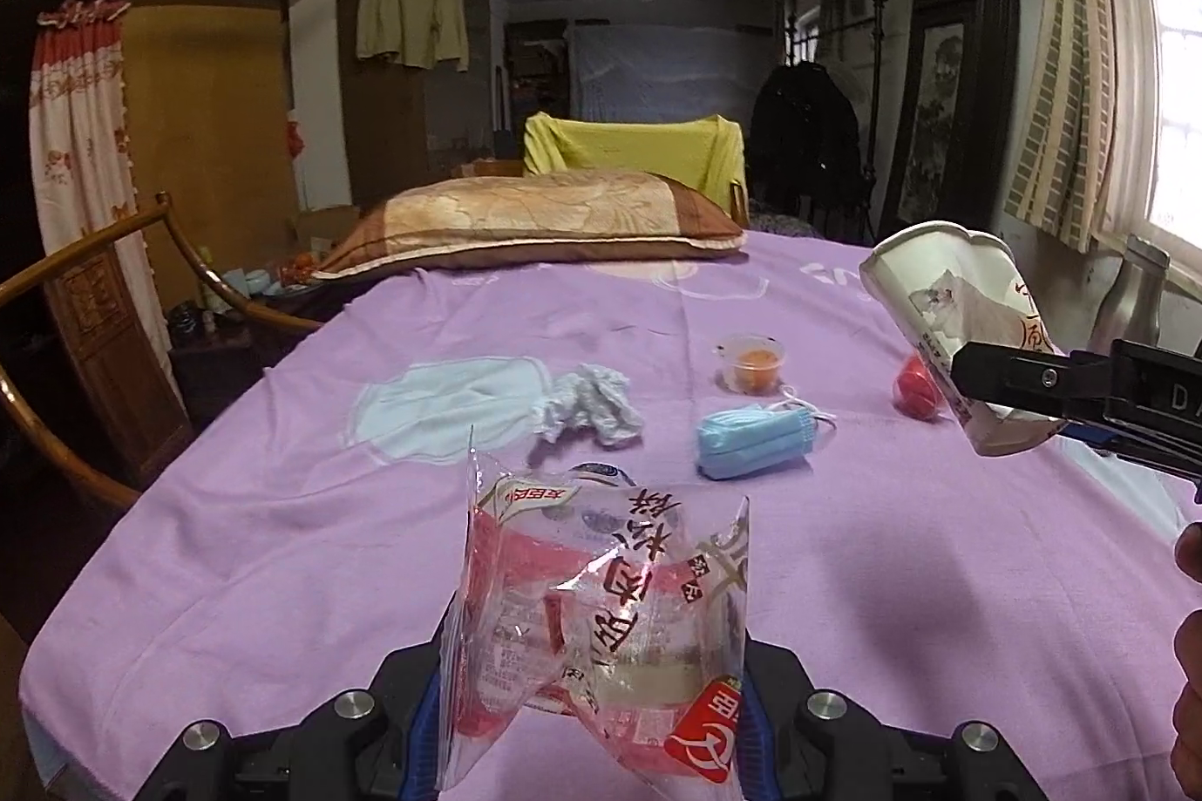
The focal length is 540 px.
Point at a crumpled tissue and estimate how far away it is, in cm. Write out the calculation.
Pixel: (593, 405)
Endpoints: (543, 401), (635, 409)
Size in pixels = √((635 - 543)² + (409 - 401)²) = 92 px
Actual size ≈ 5.7 cm
Depth = focal length × actual size / size in pixels = 540 × 5.7 / 92 = 33.5 cm
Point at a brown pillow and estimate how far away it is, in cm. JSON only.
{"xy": [540, 227], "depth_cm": 65.2}
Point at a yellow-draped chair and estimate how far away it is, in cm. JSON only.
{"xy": [636, 148], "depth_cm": 120.0}
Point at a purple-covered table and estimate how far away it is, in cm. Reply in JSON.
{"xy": [898, 649], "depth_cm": 21.0}
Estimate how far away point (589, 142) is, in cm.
119.0
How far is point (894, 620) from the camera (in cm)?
22.4
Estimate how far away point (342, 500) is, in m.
0.292
